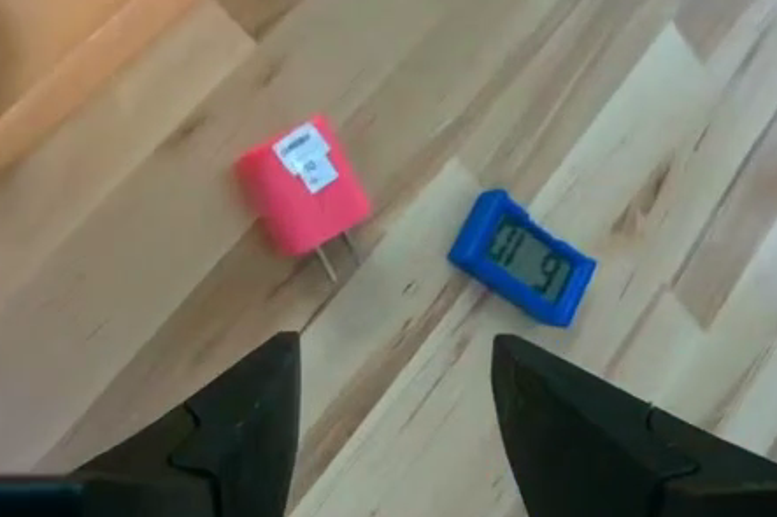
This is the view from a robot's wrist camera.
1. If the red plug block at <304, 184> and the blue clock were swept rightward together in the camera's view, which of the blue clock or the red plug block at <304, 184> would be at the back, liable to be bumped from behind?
The red plug block
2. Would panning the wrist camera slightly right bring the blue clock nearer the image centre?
Yes
